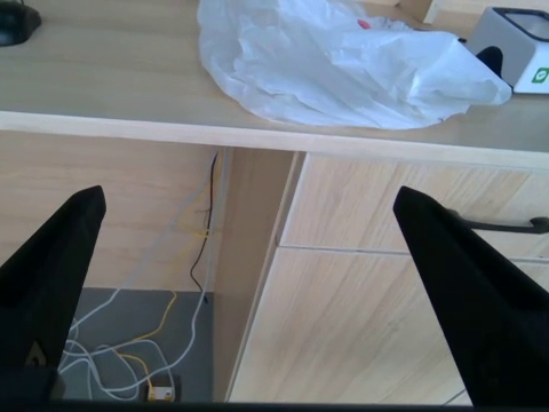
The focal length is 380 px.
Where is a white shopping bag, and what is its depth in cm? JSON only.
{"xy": [340, 63], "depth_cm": 26.2}
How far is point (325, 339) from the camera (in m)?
0.557
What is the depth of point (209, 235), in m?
1.032
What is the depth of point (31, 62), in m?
0.371
